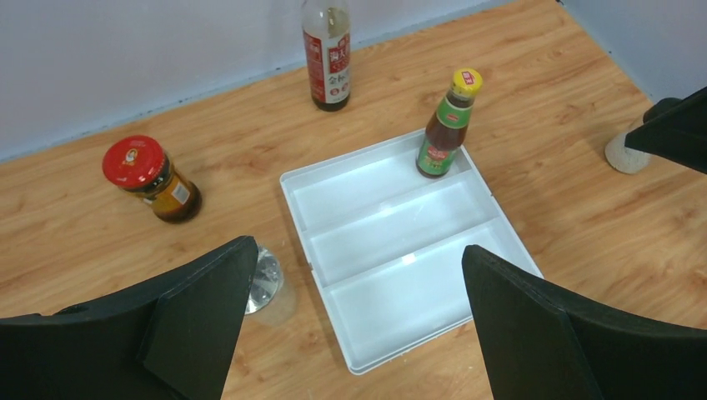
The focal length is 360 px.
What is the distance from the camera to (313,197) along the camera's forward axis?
53.4 cm

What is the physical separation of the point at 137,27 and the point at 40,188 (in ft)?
0.927

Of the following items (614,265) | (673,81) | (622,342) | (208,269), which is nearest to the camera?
(622,342)

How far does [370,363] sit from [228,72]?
51.1 cm

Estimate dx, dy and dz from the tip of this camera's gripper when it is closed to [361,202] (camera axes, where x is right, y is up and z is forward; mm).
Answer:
(3, 21, 385)

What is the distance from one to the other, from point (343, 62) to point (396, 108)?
13.7 centimetres

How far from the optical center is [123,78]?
0.535 m

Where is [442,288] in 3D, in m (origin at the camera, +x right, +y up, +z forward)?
(0.111, -0.114, 0.485)

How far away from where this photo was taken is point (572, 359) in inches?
2.80

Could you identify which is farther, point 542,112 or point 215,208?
point 542,112

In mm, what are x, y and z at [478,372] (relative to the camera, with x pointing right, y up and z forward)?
(148, -210, 447)

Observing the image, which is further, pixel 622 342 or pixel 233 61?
pixel 233 61

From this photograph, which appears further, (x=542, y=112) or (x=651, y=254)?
(x=542, y=112)

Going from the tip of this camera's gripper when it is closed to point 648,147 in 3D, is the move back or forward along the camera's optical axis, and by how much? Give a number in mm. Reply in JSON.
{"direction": "forward", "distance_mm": 142}

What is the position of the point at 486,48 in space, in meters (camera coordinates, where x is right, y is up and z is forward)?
(0.236, 0.290, 0.668)

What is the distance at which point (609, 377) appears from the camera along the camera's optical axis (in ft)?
0.199

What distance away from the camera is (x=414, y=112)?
1.983 ft

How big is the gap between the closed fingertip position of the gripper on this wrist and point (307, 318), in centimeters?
35.1

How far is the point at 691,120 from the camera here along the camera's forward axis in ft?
0.847

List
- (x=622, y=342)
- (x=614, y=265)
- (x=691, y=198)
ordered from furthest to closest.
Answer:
(x=691, y=198)
(x=614, y=265)
(x=622, y=342)

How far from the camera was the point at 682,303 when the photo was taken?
0.488 metres

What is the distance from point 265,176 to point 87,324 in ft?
1.646

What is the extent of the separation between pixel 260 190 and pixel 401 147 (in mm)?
223

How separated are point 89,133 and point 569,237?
30.13 inches

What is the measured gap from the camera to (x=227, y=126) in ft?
1.911

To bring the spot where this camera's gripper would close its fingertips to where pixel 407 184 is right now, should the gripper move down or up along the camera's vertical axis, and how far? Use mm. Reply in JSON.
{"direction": "up", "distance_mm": 48}

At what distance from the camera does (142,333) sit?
0.075 meters
